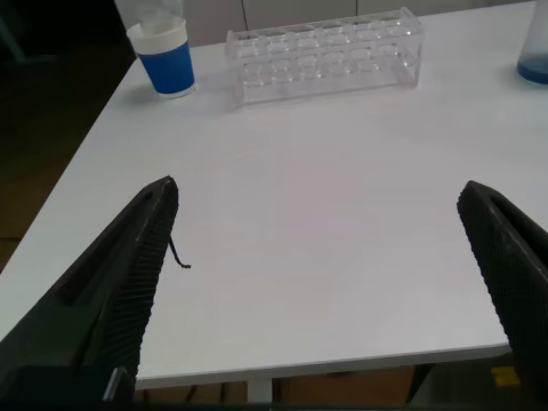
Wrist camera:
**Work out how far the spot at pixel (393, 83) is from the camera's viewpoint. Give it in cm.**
It's about 47.4 cm away.

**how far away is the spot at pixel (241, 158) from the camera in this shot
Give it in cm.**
Roughly 40.9 cm from the viewpoint.

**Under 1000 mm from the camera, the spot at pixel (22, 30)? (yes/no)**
No

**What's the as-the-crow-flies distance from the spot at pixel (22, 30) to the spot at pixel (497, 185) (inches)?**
About 146.2 in, straight-line.

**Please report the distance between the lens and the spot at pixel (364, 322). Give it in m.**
0.257 m or so.

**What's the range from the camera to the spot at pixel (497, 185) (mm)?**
329 mm.

